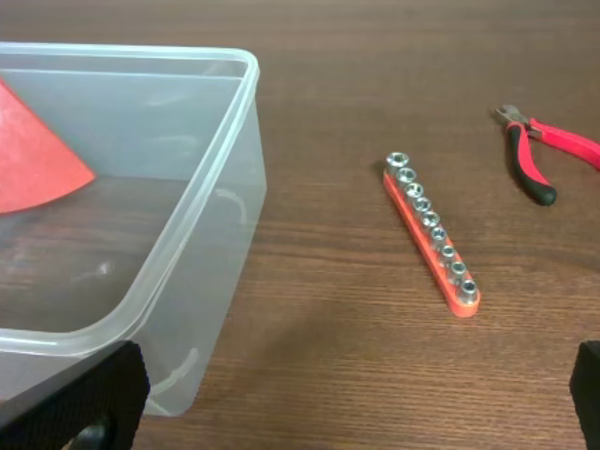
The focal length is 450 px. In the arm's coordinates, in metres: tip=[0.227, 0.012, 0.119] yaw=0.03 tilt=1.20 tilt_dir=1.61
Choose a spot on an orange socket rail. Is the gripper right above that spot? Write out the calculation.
Orange socket rail: pixel (462, 309)
Spot straight below the gripper: below the image
Gap right in the image: about 0.056 m
Gap up in the image: about 0.086 m
Image right, in the arm's axes = (cos(yaw), sin(yaw)) = (cos(0.03), sin(0.03)) = (1.000, 0.030)
Image up, in the arm's axes = (-sin(yaw), cos(yaw)) = (-0.030, 1.000)
Move = gap right * image right + gap up * image up = 0.056 * (1.000, 0.030) + 0.086 * (-0.030, 1.000) = (0.053, 0.088) m
Goal = tip + move = (0.227, 0.012) + (0.053, 0.088) = (0.280, 0.100) m
Length of the move = sqrt(0.053^2 + 0.088^2) = 0.103 m
Lined up (within 0.02 m)? 0.103 >= 0.02, so no
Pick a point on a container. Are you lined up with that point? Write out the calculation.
Container: pixel (68, 276)
Spot straight below the gripper: below the image
Gap right in the image: about -0.181 m
Gap up in the image: about 0.116 m
Image right, in the arm's axes = (cos(yaw), sin(yaw)) = (cos(0.03), sin(0.03)) = (1.000, 0.030)
Image up, in the arm's axes = (-sin(yaw), cos(yaw)) = (-0.030, 1.000)
Move = gap right * image right + gap up * image up = -0.181 * (1.000, 0.030) + 0.116 * (-0.030, 1.000) = (-0.184, 0.111) m
Goal = tip + move = (0.227, 0.012) + (-0.184, 0.111) = (0.043, 0.123) m
Length of the move = sqrt((-0.184)^2 + 0.111^2) = 0.215 m
Lined up (within 0.02 m)? 0.215 >= 0.02, so no
